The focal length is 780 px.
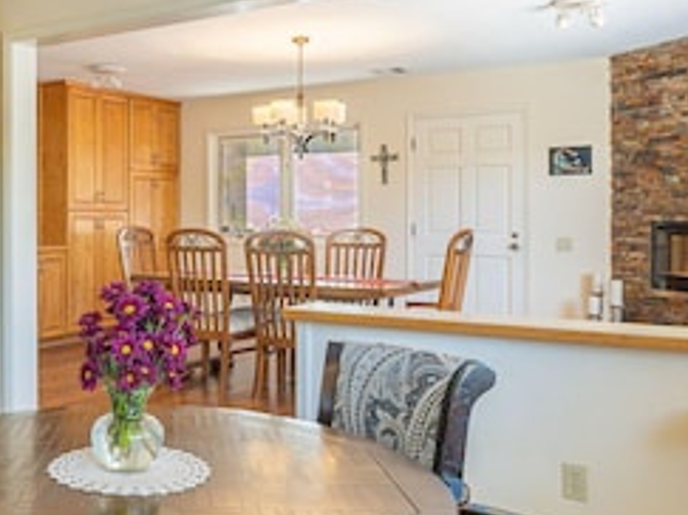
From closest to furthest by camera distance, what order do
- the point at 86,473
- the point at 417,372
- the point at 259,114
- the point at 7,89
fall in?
the point at 86,473
the point at 417,372
the point at 7,89
the point at 259,114

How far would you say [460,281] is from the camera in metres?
4.98

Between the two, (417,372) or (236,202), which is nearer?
(417,372)

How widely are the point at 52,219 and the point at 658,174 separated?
4737 mm

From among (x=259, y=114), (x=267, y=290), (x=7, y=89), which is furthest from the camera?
(x=259, y=114)

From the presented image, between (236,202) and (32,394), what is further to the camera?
(236,202)

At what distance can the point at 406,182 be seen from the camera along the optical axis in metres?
7.30

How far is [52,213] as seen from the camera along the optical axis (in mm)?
6584

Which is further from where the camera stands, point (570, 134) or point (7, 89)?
point (570, 134)

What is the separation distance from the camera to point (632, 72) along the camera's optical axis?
6.46m

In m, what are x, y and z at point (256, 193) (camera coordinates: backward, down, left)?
(-7.92, -0.65, 0.92)

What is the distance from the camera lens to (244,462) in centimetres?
161

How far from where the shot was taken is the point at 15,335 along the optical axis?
3.67m

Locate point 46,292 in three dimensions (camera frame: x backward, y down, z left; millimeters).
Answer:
(-6391, 314, 2554)

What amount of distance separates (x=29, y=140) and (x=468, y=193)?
4.25 m

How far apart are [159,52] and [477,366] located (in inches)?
173

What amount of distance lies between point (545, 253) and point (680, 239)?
1.08 metres

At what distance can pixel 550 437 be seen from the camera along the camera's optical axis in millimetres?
2847

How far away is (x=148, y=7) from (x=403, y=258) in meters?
4.48

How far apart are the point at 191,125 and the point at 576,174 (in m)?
3.64

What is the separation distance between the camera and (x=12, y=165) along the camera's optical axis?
11.8 ft

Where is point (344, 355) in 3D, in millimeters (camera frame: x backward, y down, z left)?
(-2089, 246, 19)

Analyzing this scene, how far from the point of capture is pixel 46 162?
6.62 metres
